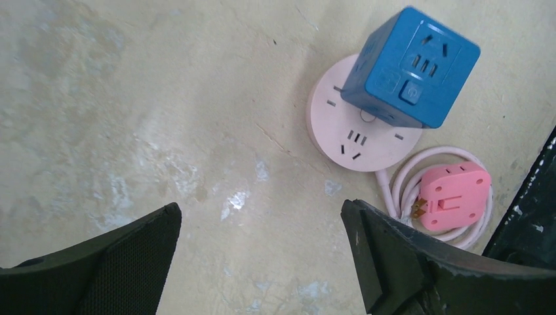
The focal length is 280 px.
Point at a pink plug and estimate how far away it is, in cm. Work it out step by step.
Position in the image: (456, 183)
Opposite edges: (426, 201), (488, 189)
Apparent span = sqrt((488 - 426)^2 + (201 - 189)^2) = 63 px
Physical span: about 5.6 cm
Depth = focal length * physical span / apparent span = 280 * 5.6 / 63 = 24.9 cm
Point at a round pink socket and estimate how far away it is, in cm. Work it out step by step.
Position in the image: (365, 144)
Opposite edges: (319, 80), (392, 164)
Apparent span = sqrt((392 - 319)^2 + (164 - 80)^2) = 111 px
Physical span: about 9.6 cm
Depth = focal length * physical span / apparent span = 280 * 9.6 / 111 = 24.2 cm
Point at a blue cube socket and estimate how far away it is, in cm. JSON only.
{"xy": [417, 58], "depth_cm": 17.6}
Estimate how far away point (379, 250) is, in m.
0.10
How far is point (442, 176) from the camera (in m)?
0.24
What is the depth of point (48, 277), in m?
0.06
